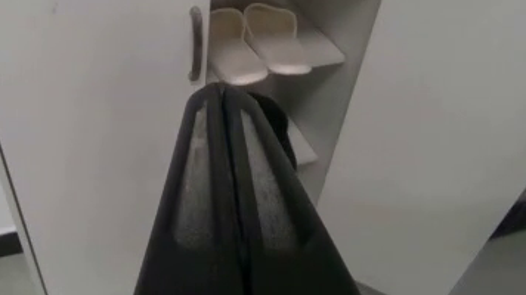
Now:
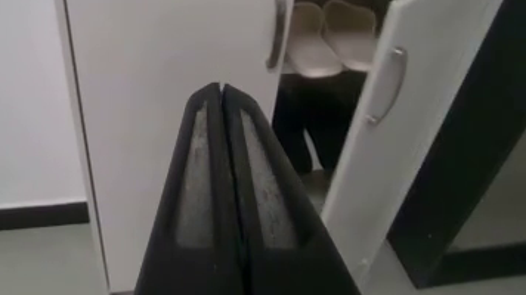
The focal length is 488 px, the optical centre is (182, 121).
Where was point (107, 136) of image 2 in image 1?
[30, 167]
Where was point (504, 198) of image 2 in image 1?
hidden
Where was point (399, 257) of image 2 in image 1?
hidden
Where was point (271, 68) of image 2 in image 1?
[194, 80]
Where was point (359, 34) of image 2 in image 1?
[282, 37]
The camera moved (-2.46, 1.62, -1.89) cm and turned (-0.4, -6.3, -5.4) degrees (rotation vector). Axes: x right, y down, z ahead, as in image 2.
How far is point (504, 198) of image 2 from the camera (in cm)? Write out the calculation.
Match in image 1: hidden, so can't triangulate
Depth ≈ 83.6 cm
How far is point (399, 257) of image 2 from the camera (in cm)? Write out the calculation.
Match in image 1: hidden, so can't triangulate
Depth ≈ 103.9 cm
